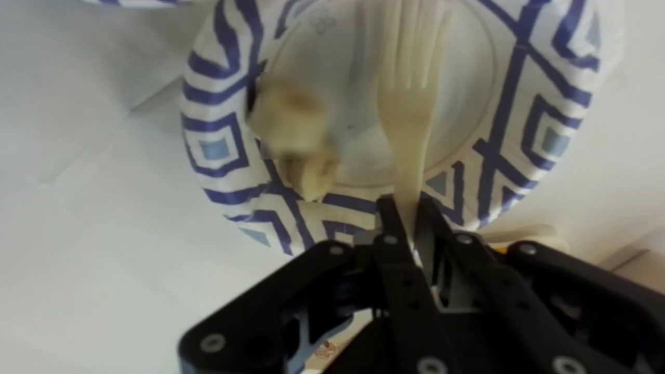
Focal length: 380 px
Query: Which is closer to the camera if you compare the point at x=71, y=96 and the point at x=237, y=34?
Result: From the camera's viewpoint, the closer of the point at x=71, y=96 and the point at x=237, y=34 is the point at x=237, y=34.
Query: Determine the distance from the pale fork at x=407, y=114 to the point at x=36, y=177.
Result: A straight line from the pale fork at x=407, y=114 to the point at x=36, y=177 would be 0.161 m long.
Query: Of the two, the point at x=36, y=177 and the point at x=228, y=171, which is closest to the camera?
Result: Between the point at x=36, y=177 and the point at x=228, y=171, the lens is nearest to the point at x=228, y=171.
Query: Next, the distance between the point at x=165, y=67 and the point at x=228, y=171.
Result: The Euclidean distance from the point at x=165, y=67 to the point at x=228, y=171 measures 0.047 m.
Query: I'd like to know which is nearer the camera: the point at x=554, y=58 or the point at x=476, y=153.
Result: From the camera's viewpoint, the closer of the point at x=554, y=58 and the point at x=476, y=153 is the point at x=554, y=58.
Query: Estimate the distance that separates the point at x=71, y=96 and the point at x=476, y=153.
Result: The point at x=476, y=153 lies at a distance from the point at x=71, y=96 of about 0.173 m.
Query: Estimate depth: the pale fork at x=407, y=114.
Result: The z-distance from the camera to the pale fork at x=407, y=114 is 0.156 m.
